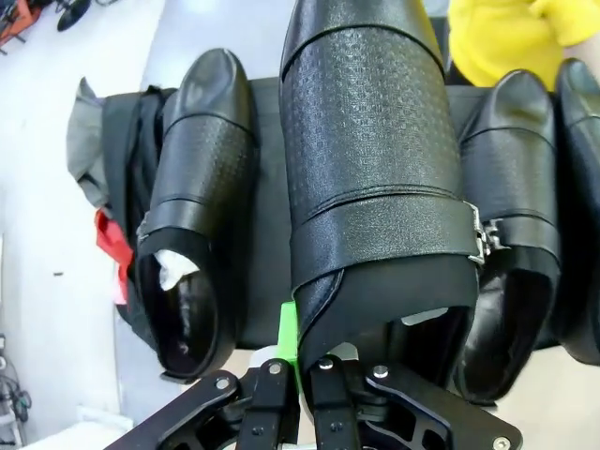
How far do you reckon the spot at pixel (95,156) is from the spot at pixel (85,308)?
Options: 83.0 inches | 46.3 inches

46.3 inches

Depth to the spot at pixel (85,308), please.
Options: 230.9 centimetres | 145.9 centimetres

145.9 centimetres

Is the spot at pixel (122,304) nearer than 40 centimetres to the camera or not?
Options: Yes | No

No

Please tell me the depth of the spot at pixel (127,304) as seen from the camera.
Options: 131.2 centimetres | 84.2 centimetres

84.2 centimetres

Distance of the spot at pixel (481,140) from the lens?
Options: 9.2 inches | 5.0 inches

9.2 inches

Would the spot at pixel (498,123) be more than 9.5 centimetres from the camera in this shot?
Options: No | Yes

Yes

